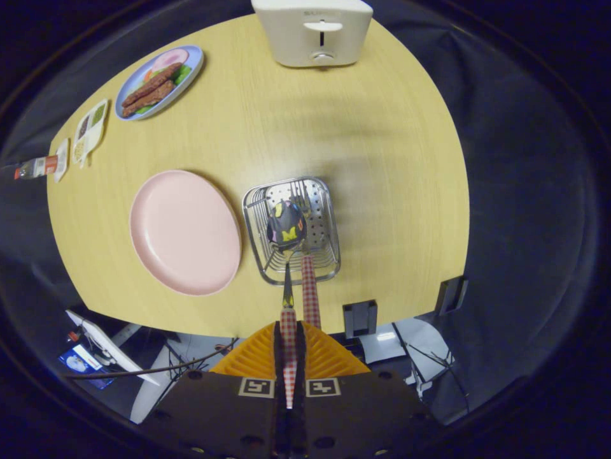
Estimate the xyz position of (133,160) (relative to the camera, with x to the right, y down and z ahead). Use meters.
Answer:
(-0.305, -0.146, 0.247)

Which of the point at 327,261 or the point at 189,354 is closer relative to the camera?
the point at 327,261

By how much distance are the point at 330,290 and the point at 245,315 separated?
0.15m

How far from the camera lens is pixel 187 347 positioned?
136.5cm

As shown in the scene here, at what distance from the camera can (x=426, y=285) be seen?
0.29 meters

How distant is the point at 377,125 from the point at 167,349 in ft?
8.03

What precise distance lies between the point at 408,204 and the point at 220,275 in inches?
11.78

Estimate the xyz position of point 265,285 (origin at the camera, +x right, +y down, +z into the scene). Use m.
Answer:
(-0.059, 0.095, 0.292)

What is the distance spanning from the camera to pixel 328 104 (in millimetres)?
231

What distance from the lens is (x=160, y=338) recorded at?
133.7 cm

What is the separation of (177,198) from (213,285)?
6.39 inches

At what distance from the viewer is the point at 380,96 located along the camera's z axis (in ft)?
0.73

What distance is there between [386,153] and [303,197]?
0.440 ft

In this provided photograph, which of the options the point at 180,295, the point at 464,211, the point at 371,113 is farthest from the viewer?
the point at 180,295

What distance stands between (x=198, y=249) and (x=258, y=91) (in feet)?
0.94

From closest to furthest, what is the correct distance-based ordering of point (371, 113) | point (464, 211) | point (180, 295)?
point (371, 113) < point (464, 211) < point (180, 295)

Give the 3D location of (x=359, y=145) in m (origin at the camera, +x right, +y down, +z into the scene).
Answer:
(0.072, -0.128, 0.244)

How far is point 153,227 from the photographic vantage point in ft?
0.89

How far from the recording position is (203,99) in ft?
0.74

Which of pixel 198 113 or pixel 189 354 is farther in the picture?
pixel 189 354

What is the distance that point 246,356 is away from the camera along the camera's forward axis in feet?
0.28

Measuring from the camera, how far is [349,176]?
254mm
